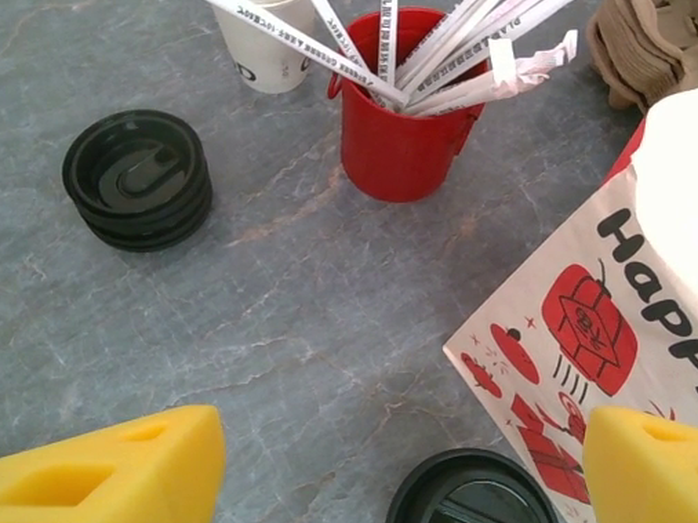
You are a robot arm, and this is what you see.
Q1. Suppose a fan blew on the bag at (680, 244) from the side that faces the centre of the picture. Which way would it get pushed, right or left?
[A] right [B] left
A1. A

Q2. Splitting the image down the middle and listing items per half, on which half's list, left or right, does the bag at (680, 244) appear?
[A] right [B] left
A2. A

